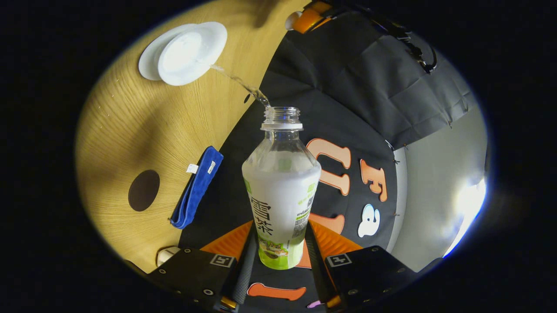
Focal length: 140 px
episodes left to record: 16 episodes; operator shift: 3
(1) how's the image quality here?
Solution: it's fairly clear but strongly warped by a fisheye lens, with black corners and a bright glare on the right.
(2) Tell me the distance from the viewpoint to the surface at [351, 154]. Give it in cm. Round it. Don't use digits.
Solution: seventy-seven centimetres
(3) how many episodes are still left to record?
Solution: 16 episodes
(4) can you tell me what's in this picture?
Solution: a fisheye view of a gripper holding an open plastic bottle with a white and green label, with white dishes and a folded blue cloth item on a wooden surface and a black area with orange letters behind.
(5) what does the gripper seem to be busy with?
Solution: gripping and holding up an open bottle
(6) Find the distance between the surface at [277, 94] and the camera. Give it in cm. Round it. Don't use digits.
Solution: seventy-three centimetres
